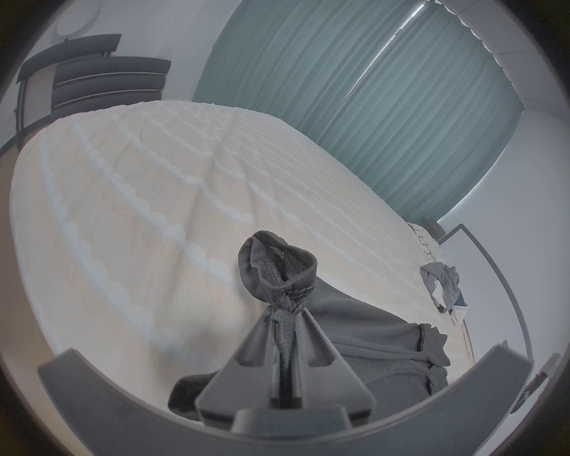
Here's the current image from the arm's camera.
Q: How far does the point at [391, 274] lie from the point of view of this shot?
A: Estimated at 340 millimeters.
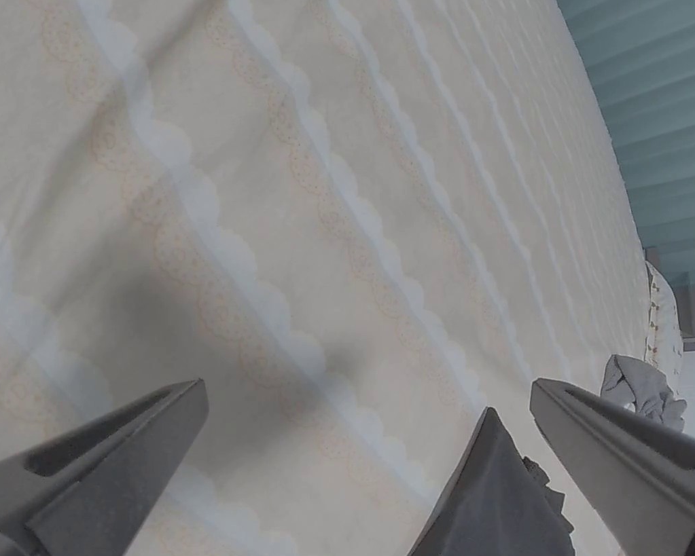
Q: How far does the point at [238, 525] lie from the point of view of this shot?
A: Estimated at 139 millimeters.
